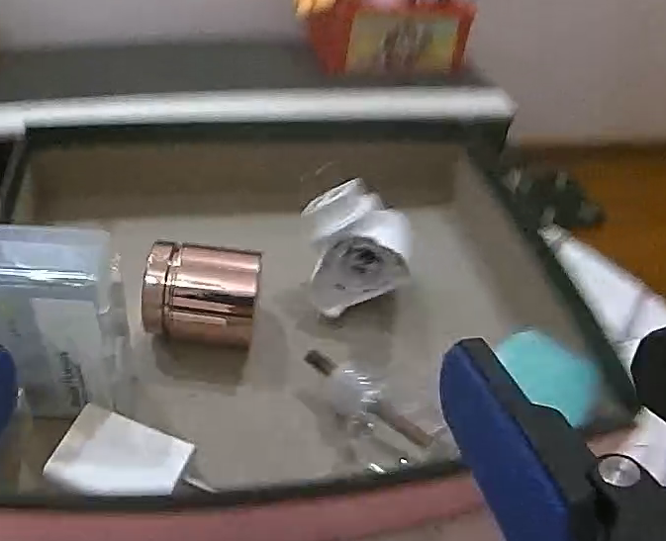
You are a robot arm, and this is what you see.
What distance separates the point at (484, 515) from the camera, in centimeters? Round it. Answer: 24
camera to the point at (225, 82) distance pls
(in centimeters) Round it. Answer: 112
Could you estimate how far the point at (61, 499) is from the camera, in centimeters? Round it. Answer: 17
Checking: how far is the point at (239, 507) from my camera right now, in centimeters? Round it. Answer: 19
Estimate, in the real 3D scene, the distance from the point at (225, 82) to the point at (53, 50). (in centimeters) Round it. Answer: 40
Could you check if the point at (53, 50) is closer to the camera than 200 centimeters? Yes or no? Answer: Yes
